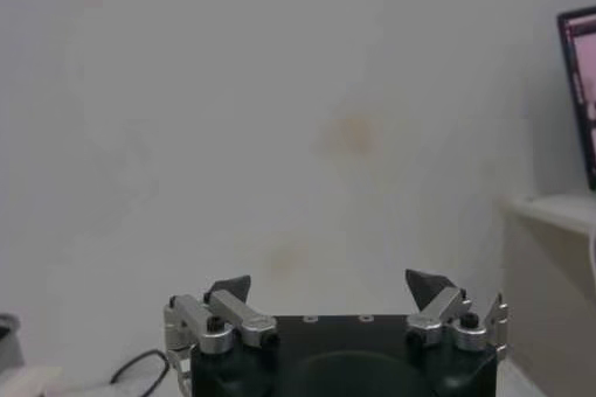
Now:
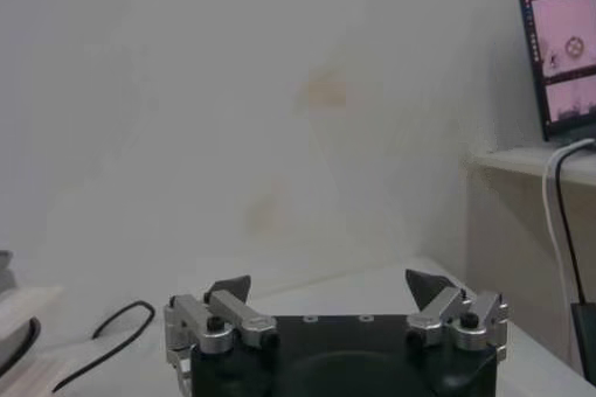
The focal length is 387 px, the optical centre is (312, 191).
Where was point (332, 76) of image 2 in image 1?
[357, 119]
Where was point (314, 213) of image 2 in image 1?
[337, 261]
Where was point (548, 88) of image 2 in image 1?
[595, 132]
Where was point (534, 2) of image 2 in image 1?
[577, 40]
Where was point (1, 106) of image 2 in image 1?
[29, 152]
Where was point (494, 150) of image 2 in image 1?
[534, 196]
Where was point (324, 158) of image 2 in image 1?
[347, 204]
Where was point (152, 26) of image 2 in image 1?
[174, 72]
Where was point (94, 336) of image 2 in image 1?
[112, 381]
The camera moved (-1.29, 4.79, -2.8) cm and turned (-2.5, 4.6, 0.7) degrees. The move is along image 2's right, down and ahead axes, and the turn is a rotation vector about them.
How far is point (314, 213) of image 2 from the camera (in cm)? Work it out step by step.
Match in image 1: (337, 261)
Lens distortion: small
With the camera's turn undone = (337, 261) rotated by (2.5, -4.6, -0.7) degrees = (307, 243)
Parallax in y = 243 - 213 = 30 px
Pixels from centre = 243 - 191 = 52 px
Depth = (focal length * move down - pixels from centre * move ahead) / parallax = (387 * 4.79 - 52 * (-2.8)) / 30 = (1853.73 - (-145.6)) / 30 = 1999.33 / 30 = 66.6 cm
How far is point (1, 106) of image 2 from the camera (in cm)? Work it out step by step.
Match in image 1: (29, 152)
Lens distortion: small
With the camera's turn undone = (29, 152) rotated by (2.5, -4.6, -0.7) degrees = (-24, 136)
Parallax in y = 136 - 106 = 30 px
Pixels from centre = 136 - 191 = -55 px
Depth = (focal length * move down - pixels from centre * move ahead) / parallax = (387 * 4.79 - (-55) * (-2.8)) / 30 = (1853.73 - 154) / 30 = 1699.73 / 30 = 56.7 cm
